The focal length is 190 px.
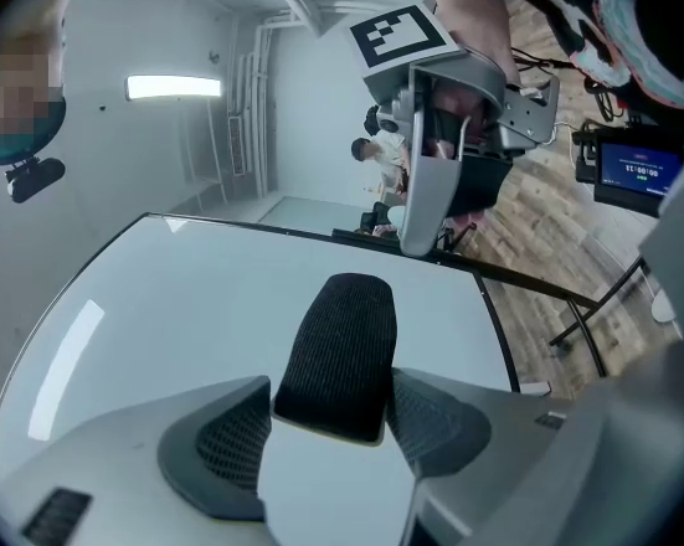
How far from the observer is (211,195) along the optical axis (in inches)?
104.01

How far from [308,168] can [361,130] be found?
1079 mm

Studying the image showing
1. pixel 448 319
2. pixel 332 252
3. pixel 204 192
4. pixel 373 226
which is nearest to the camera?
pixel 448 319

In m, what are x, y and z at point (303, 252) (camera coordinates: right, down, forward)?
(-0.069, -0.037, 0.332)

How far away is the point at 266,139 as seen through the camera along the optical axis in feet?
8.919

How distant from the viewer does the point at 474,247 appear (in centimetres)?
139.3

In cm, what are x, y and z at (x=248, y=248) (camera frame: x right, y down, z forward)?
(-17.0, -4.6, 31.9)

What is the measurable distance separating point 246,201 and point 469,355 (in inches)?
143.17

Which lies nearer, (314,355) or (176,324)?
(314,355)

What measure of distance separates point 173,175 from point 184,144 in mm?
475

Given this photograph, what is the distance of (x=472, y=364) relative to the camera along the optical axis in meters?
0.217

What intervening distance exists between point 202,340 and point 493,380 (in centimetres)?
39.0

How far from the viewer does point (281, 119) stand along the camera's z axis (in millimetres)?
2530

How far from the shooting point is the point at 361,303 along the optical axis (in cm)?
13.0

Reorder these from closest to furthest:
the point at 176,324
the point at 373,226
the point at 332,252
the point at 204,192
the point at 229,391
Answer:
the point at 229,391 < the point at 176,324 < the point at 332,252 < the point at 373,226 < the point at 204,192

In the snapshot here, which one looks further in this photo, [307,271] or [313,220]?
[313,220]

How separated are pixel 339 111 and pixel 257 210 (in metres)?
2.027

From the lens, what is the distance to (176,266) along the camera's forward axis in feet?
0.863

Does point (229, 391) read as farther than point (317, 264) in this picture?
No

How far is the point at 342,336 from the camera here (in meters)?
0.112

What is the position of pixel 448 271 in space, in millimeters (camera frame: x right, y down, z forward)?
(217, -5, 356)

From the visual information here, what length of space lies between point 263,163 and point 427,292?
352.0 centimetres

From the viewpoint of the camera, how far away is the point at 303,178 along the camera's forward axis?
3.129 metres
